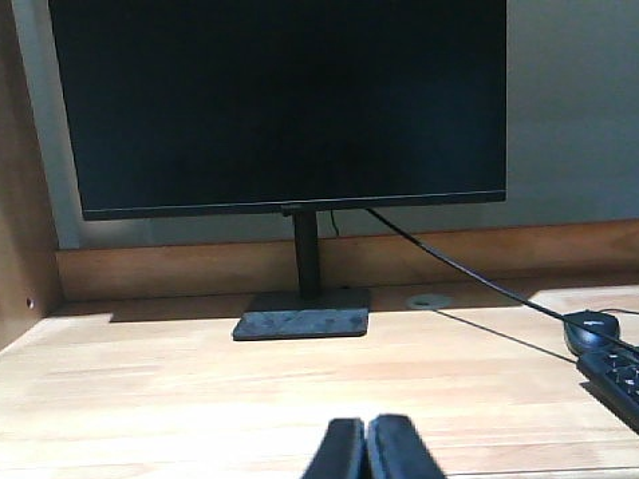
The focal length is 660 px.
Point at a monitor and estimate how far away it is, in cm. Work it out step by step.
Pixel: (273, 106)
Endpoints: (75, 169), (505, 169)
Size in pixels = 505 − 75 = 430 px
Actual size ≈ 52.7 cm
Depth = focal length × actual size / size in pixels = 660 × 52.7 / 430 = 80.9 cm
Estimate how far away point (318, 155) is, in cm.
81.9
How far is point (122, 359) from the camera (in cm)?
80.0
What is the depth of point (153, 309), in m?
0.975
